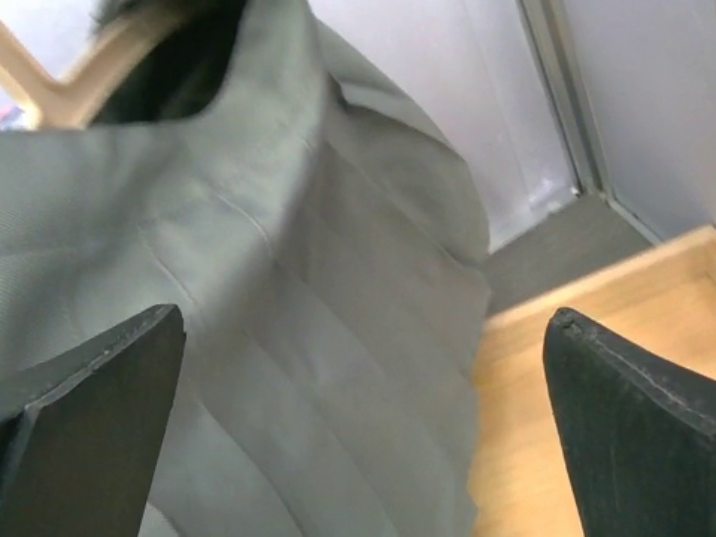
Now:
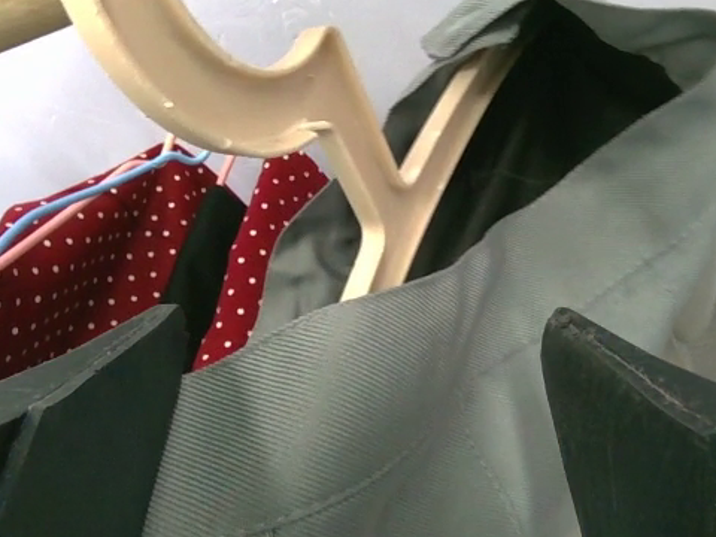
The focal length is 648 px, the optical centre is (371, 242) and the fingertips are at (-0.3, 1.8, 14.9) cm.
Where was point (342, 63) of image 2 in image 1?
out of view
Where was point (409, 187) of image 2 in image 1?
[66, 87]
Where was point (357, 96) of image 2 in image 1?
out of view
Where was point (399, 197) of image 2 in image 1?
[56, 94]
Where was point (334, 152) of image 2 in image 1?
out of view
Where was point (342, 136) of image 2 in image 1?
out of view
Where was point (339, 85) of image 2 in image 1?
out of view
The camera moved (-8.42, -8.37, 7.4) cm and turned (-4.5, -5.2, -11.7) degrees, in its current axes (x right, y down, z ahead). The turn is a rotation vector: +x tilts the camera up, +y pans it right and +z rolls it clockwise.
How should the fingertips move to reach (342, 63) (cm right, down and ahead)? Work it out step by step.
Match in image 1: out of view, so can't triangulate
Estimated depth ≈ 14.1 cm
Right of the camera = (x - centre x) × depth / focal length = (342 - 371) × 14.1 / 648 = -0.6 cm
Down from the camera = (y - centre y) × depth / focal length = (63 - 242) × 14.1 / 648 = -3.9 cm
From the fingertips = (right, down, depth) - fingertips = (-0.6, -3.9, 14.1) - (-0.3, 1.8, 14.9) = (-0.3, -5.7, -0.8) cm
Would the fingertips close on that exact spot? no
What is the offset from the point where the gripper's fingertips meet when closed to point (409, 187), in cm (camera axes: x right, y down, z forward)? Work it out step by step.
Match in image 1: (66, 87)
Lens distortion: small
With the camera's turn undone = (66, 87) rotated by (4.5, 5.2, 11.7) degrees = (170, -14)
Shift in x = 170 - 409 = -239 px
Pixels from centre = 170 - 371 = -201 px
Depth = (focal length × move right - pixels from centre × move ahead) / shift = (648 × (-8.42) - (-201) × 7.4) / (-239) = (-5456.16 - (-1487.4)) / (-239) = -3968.76 / (-239) = 16.6 cm
Right of the camera = (x - centre x) × depth / focal length = (409 - 371) × 16.6 / 648 = 1.0 cm
Down from the camera = (y - centre y) × depth / focal length = (187 - 242) × 16.6 / 648 = -1.4 cm
From the fingertips = (right, down, depth) - fingertips = (1.0, -1.4, 16.6) - (-0.3, 1.8, 14.9) = (1.3, -3.2, 1.7) cm
Would the fingertips close on that exact spot? no
